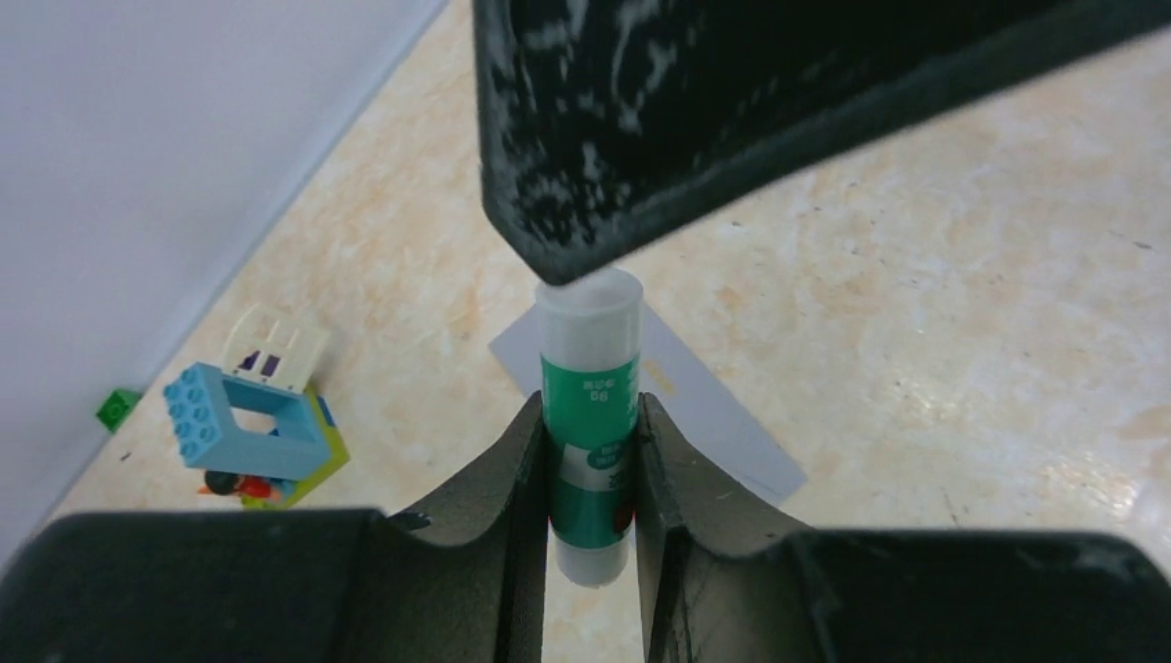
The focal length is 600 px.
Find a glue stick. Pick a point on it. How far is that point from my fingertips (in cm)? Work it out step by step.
Where the fingertips would meet: pixel (595, 409), depth ≈ 14.9 cm
Glue stick: pixel (591, 310), depth ≈ 10.5 cm
Forward = object depth - fingertip depth = 10.5 - 14.9 = -4.4 cm
Right of the fingertips ≈ -0.1 cm
Down from the fingertips ≈ -2.3 cm
Total distance = √(forward² + right² + down²) = √((-4.4)² + (-0.1)² + (-2.3)²) = 5.0 cm
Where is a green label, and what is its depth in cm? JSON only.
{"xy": [591, 399], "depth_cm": 11.3}
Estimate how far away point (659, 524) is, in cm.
9.0
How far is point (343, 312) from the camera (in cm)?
52.1
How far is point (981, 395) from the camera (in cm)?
34.7
